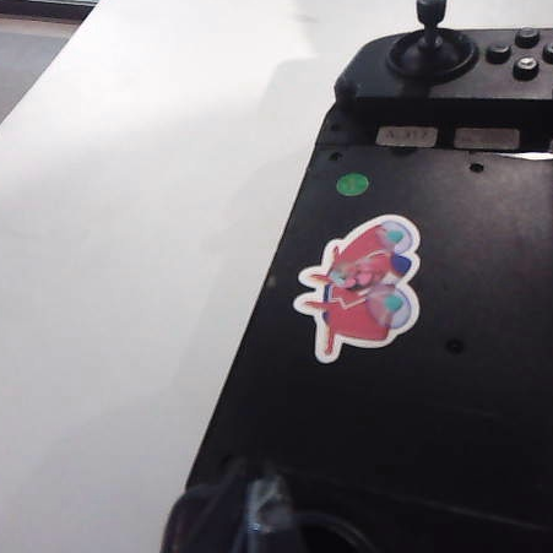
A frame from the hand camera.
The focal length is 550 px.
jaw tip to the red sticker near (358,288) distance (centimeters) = 6.8
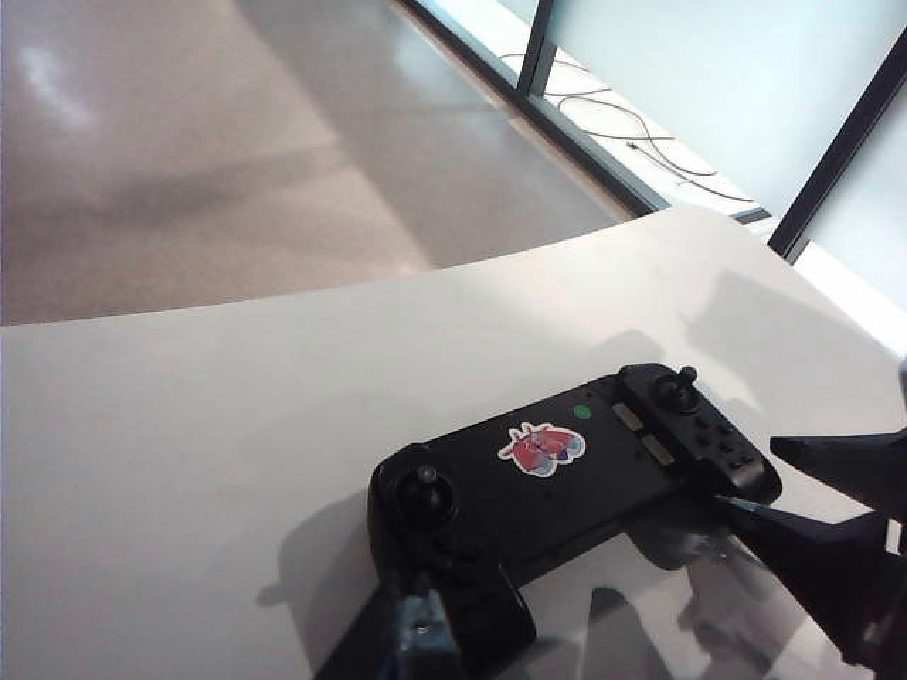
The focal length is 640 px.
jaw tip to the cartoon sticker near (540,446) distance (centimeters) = 26.4
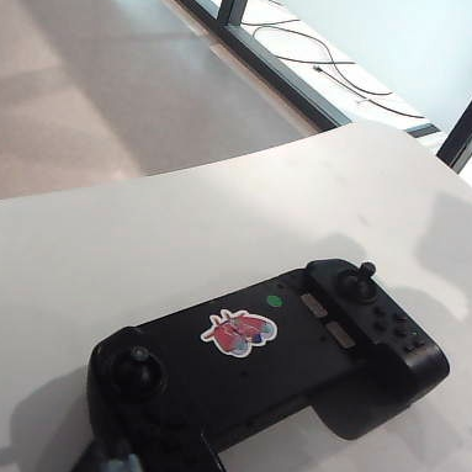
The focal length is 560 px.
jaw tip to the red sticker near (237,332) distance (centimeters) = 26.4
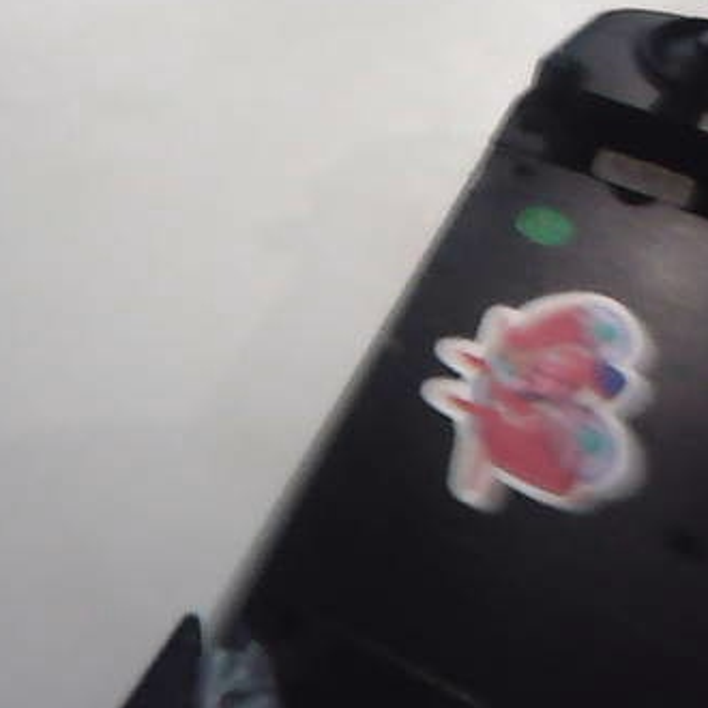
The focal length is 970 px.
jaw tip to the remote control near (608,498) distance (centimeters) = 7.8
